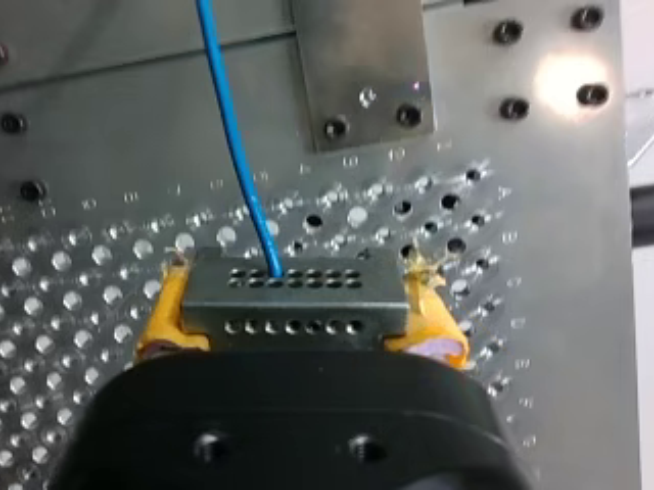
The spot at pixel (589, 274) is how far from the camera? 29.5 cm
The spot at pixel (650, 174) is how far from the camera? 31.1 cm
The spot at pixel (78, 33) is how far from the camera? 27.3 cm
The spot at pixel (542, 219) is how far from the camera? 29.0 cm
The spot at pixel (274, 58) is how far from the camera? 28.0 cm
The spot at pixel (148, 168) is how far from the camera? 28.0 cm
